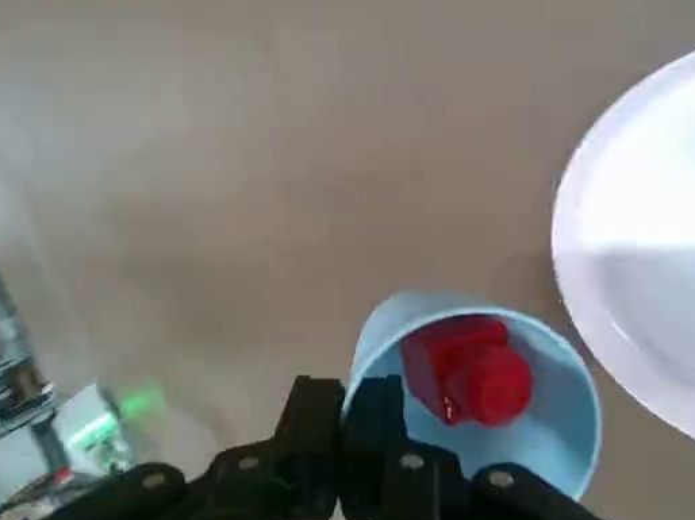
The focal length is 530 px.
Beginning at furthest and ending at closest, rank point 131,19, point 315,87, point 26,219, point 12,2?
point 26,219, point 12,2, point 131,19, point 315,87

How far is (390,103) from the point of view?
319 mm

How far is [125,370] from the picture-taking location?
0.99 metres

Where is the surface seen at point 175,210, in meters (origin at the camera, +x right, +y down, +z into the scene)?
(-0.191, -0.056, 0.592)

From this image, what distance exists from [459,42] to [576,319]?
0.16 meters

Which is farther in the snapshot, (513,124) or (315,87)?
(315,87)

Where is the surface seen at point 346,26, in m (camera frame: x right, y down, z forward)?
(0.000, -0.146, 0.321)

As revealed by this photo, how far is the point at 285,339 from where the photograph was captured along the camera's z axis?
52.1cm

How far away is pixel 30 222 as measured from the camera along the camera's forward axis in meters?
1.10

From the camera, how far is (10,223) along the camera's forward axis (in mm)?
1243

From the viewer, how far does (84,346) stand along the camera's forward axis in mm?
1153

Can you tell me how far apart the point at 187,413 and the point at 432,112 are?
688 mm

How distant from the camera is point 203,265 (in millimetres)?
592

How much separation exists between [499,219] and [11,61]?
2.739 ft

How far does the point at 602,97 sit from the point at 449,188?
10.3 centimetres

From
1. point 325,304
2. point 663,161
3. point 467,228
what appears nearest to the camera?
point 663,161

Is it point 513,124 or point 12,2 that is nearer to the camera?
point 513,124

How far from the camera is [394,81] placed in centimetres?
31.0

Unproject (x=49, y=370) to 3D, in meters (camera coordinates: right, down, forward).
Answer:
(-0.876, 0.326, 1.604)

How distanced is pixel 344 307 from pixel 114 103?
384 millimetres

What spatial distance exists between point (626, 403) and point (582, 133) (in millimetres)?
150

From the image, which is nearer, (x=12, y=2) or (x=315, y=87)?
(x=315, y=87)

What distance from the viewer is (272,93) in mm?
397
